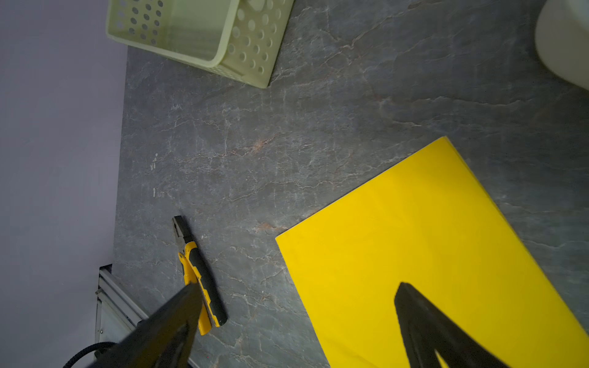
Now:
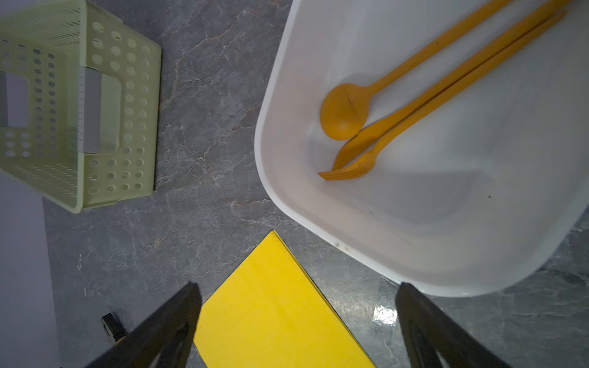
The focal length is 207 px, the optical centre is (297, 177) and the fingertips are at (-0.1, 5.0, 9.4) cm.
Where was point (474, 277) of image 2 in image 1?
out of view
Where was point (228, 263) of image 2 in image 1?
[357, 174]
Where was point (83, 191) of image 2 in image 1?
[227, 42]
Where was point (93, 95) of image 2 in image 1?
out of view
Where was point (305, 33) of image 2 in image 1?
out of view
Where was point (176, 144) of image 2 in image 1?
[312, 30]
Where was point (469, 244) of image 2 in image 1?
out of view
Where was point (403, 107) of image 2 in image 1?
out of view
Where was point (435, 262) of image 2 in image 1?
out of view
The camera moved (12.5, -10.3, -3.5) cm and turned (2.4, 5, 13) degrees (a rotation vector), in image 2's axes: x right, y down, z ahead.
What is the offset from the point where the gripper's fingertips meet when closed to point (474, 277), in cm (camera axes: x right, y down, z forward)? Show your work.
In image 1: out of view, so can't triangulate
Estimated depth ≈ 10.4 cm
Right of the camera ≈ 8.9 cm
Down from the camera ≈ 4.8 cm
Offset = (right, down, depth) - fingertips = (8.9, 4.8, 10.4) - (-0.1, 5.0, 9.4) = (9.0, -0.2, 1.0) cm
Would the fingertips close on that exact spot? no
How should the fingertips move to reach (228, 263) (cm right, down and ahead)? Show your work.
In image 1: (357, 174)
Lens distortion: small
With the camera's turn undone = (357, 174) rotated by (-2.4, -5, -13) degrees = (337, 171)
Parallax in x = 337 - 228 = 109 px
Pixels from centre = 337 - 297 = 40 px
Depth = (focal length × move right - pixels from centre × move ahead) / parallax = (207 × 12.5 - 40 × (-3.5)) / 109 = (2587.5 - (-140)) / 109 = 2727.5 / 109 = 25.0 cm
Right of the camera ≈ -8.4 cm
Down from the camera ≈ 9.8 cm
Offset = (right, down, depth) - fingertips = (-8.4, 9.8, 25.0) - (-0.1, 5.0, 9.4) = (-8.3, 4.8, 15.6) cm
Would the fingertips close on that exact spot? no
